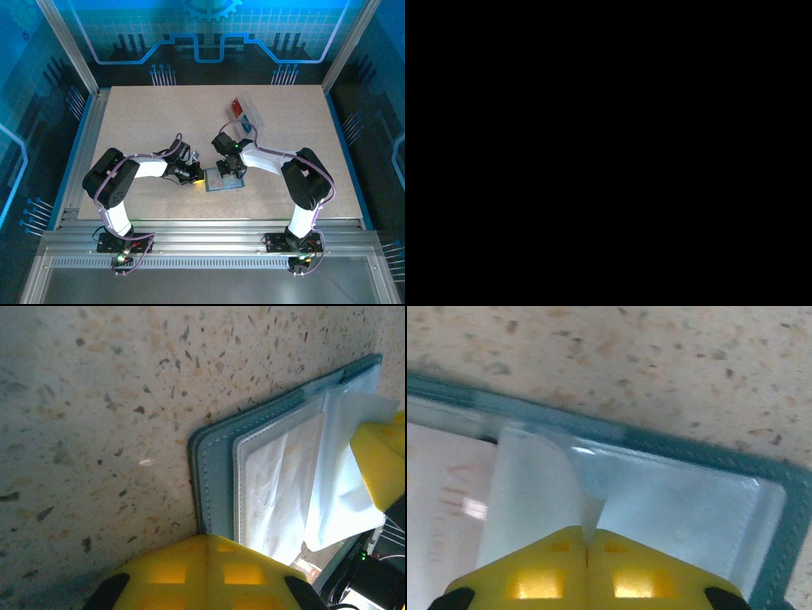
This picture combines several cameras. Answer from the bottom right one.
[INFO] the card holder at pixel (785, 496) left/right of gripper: right
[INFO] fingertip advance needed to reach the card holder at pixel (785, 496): 17 millimeters
